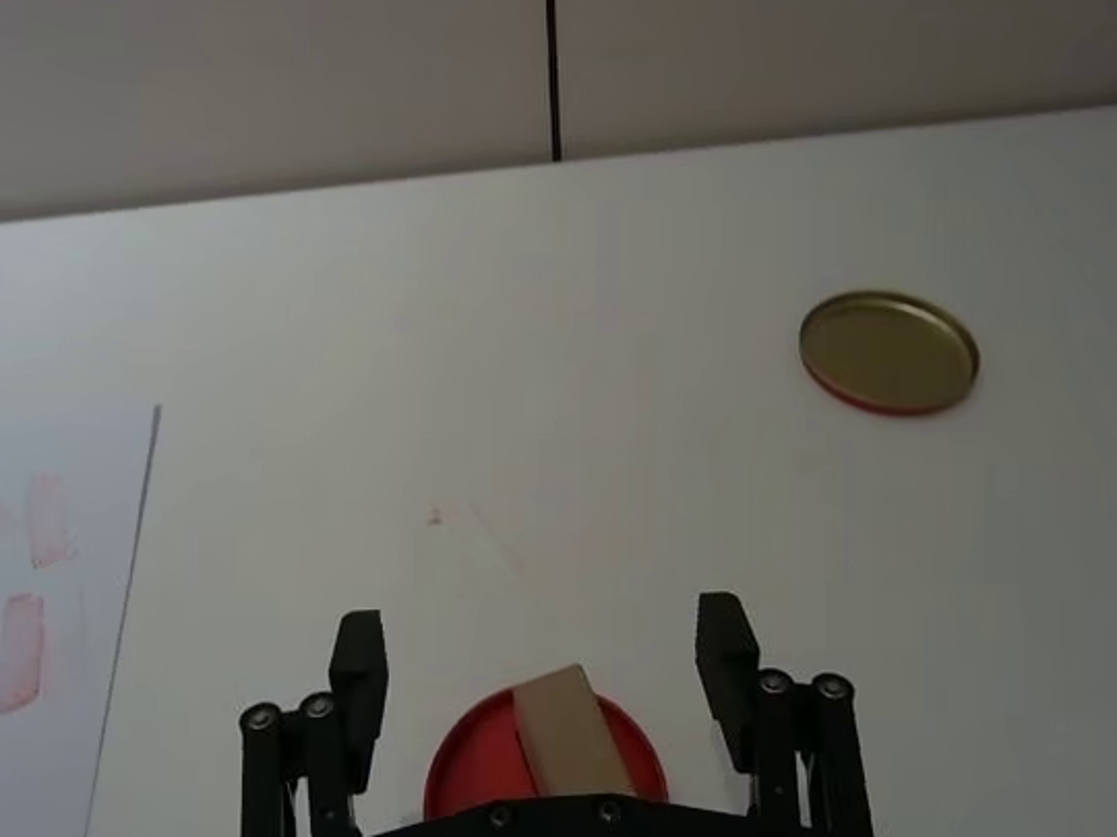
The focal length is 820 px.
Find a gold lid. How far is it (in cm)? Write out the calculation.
Pixel: (888, 352)
Edges: (799, 353), (979, 353)
Apparent size = 979 - 799 = 180 px
True size ≈ 6.7 cm
Depth = focal length × true size / apparent size = 820 × 6.7 / 180 = 30.5 cm
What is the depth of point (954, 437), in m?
0.29
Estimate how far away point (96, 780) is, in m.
0.23
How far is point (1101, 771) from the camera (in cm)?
21.6
